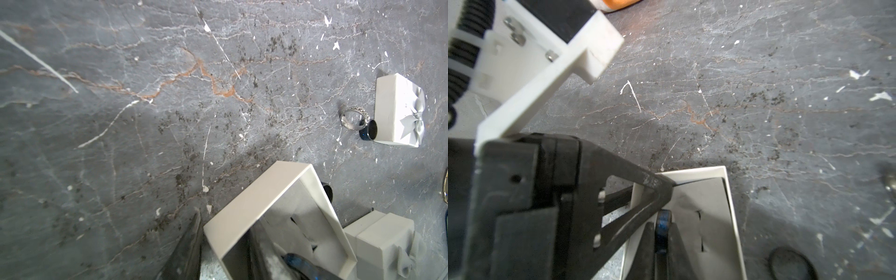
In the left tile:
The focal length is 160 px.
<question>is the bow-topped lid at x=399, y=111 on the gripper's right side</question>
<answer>yes</answer>
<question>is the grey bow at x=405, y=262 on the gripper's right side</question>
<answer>yes</answer>
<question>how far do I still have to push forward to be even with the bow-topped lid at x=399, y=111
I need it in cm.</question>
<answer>10.0</answer>
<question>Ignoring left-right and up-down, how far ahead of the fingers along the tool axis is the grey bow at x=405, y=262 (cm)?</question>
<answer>1.1</answer>
